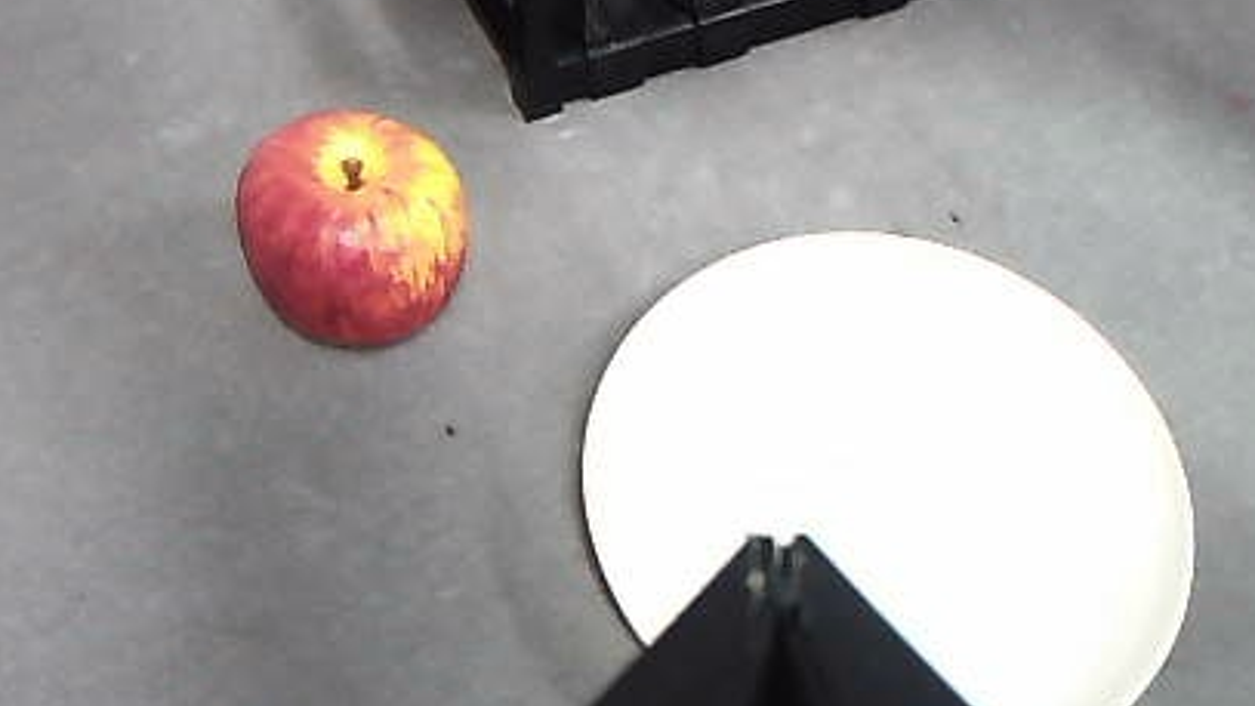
quick one: does the white plate located at (874, 396) move right or left to get to the apple? left
Is the apple narrower than a width of 10 cm? Return a boolean. true
Hey, in this wrist-cam shot, is the apple down or up from the white plate located at (874, 396)? up
